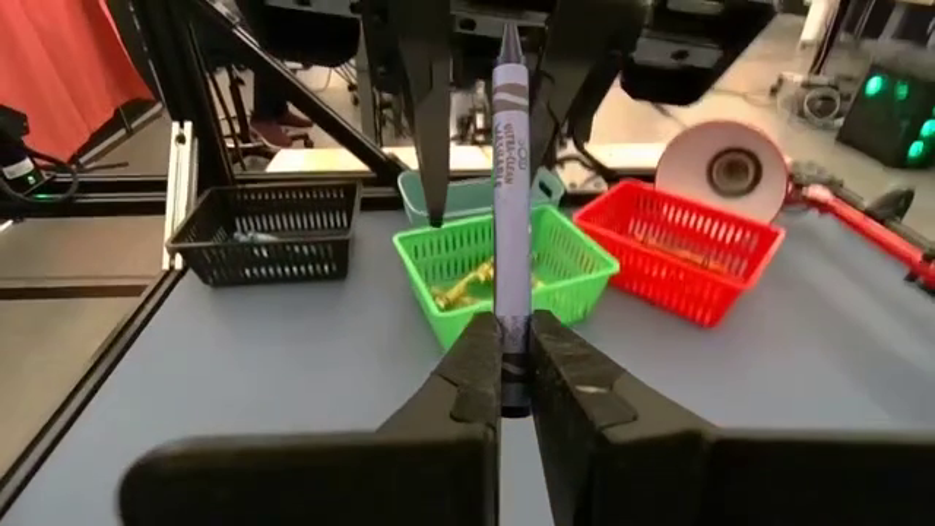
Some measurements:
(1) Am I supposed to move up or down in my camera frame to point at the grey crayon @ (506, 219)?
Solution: Up
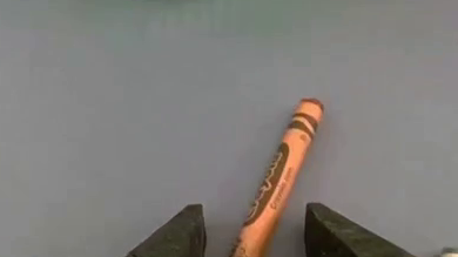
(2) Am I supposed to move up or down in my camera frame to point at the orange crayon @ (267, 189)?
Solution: Up
